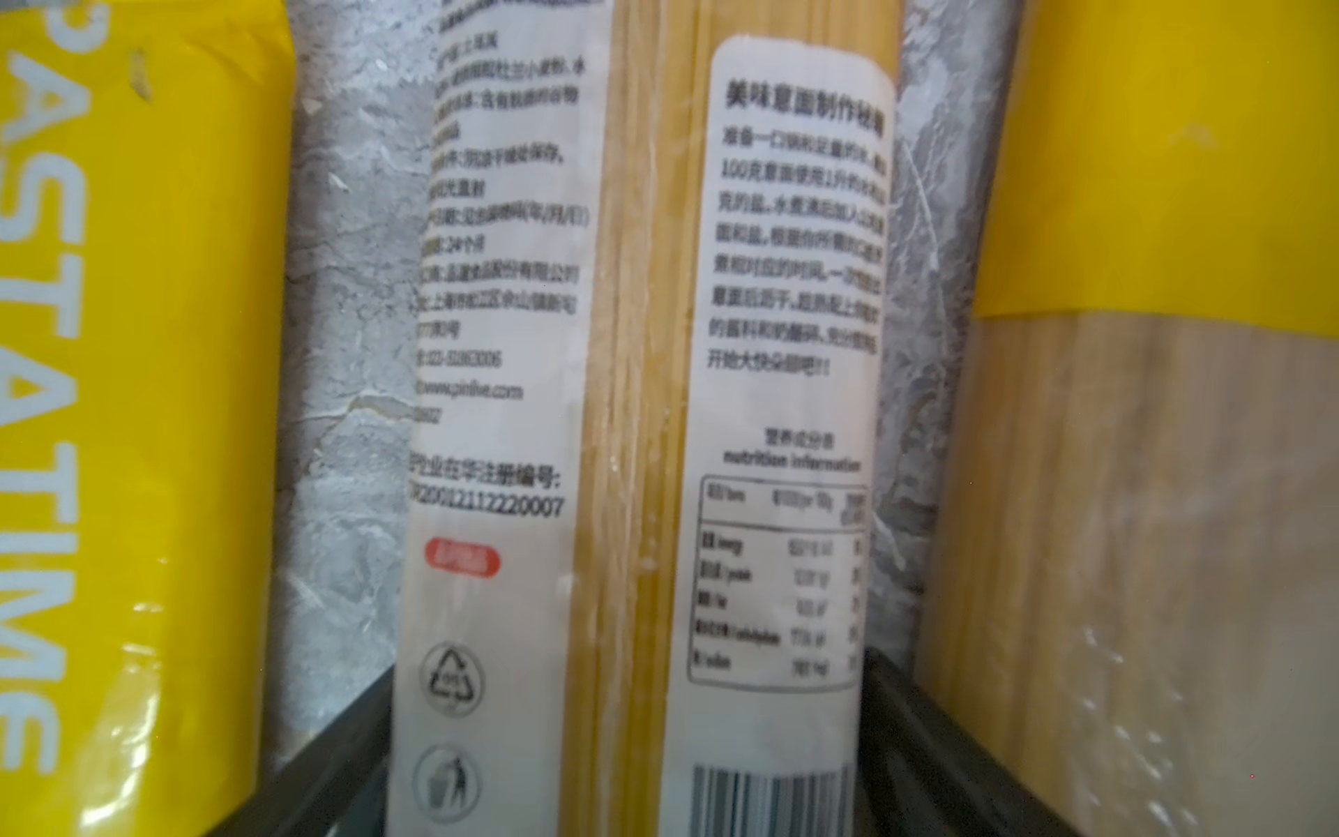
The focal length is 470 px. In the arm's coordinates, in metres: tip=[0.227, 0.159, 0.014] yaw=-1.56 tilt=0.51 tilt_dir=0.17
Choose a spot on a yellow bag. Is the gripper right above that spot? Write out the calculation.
Yellow bag: pixel (146, 94)
Spot straight below the gripper: (631, 676)
Error right in the picture: about -0.082 m
Error up in the picture: about 0.102 m
Picture right, in the arm's axes = (cos(yaw), sin(yaw)) = (cos(-1.56), sin(-1.56)) = (0.011, -1.000)
Picture up, in the arm's axes = (-sin(yaw), cos(yaw)) = (1.000, 0.011)
Move = error right * picture right + error up * picture up = -0.082 * (0.011, -1.000) + 0.102 * (1.000, 0.011) = (0.101, 0.083) m
Goal = tip + move = (0.227, 0.159) + (0.101, 0.083) = (0.328, 0.242) m
Distance to move = sqrt(0.101^2 + 0.083^2) = 0.131 m
Lined up (within 0.02 m)? 0.131 >= 0.02, so no
